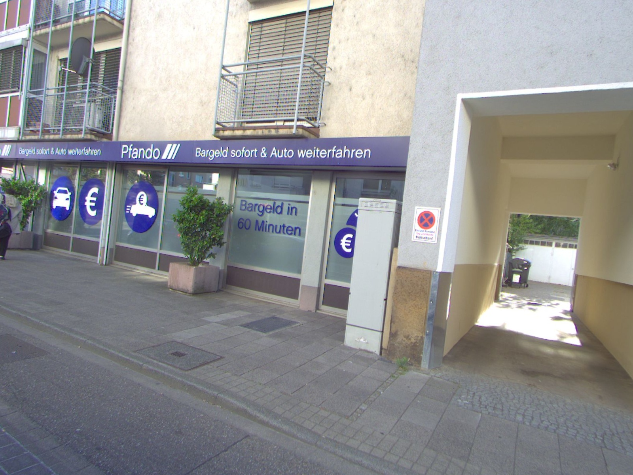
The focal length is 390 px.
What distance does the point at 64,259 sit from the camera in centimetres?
1017

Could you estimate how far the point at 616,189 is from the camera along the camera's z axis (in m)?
7.58

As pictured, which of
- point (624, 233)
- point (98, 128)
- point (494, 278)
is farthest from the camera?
point (494, 278)

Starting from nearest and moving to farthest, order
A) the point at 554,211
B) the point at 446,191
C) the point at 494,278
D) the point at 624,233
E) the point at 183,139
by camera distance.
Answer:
1. the point at 446,191
2. the point at 624,233
3. the point at 183,139
4. the point at 494,278
5. the point at 554,211

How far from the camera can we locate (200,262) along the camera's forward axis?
24.9 ft

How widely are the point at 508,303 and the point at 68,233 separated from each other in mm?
13674

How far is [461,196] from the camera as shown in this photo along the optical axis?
467 cm

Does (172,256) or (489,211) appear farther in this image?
(172,256)

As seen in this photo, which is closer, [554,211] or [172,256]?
[172,256]

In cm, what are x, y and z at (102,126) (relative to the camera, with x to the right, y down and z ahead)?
(-531, -265, 987)

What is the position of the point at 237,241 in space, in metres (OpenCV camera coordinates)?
(-1.65, 0.08, 8.20)

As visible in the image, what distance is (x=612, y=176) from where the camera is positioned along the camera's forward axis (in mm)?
8222

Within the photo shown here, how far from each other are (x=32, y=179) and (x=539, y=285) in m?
24.2

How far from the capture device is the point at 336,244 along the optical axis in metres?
6.83

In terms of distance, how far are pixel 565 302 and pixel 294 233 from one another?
1366cm

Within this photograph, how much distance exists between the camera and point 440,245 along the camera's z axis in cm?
453

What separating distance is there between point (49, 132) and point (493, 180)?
11488mm

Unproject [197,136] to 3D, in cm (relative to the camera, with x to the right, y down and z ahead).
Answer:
(-257, -209, 852)

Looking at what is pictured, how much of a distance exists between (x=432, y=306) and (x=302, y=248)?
126 inches

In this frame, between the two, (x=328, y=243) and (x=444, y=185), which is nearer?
(x=444, y=185)

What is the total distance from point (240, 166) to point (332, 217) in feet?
6.84

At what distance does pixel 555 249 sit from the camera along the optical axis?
25714mm

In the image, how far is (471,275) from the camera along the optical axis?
6.62 m
